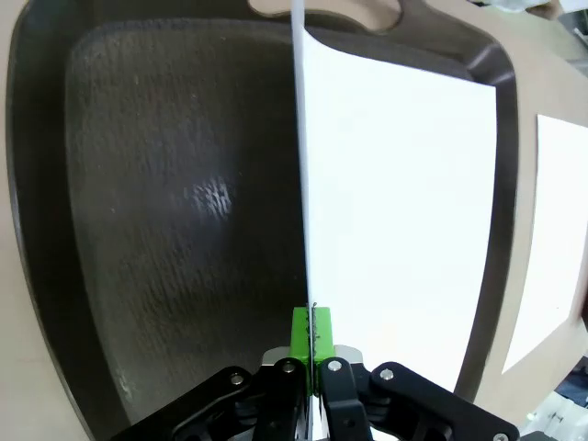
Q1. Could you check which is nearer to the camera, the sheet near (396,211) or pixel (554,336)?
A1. The sheet near (396,211)

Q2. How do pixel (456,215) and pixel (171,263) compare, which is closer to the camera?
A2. Pixel (171,263)

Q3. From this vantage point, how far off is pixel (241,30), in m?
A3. 0.135m

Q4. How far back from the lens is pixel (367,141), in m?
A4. 0.172m

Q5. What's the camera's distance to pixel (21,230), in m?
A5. 0.106m

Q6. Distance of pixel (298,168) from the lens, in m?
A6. 0.163m

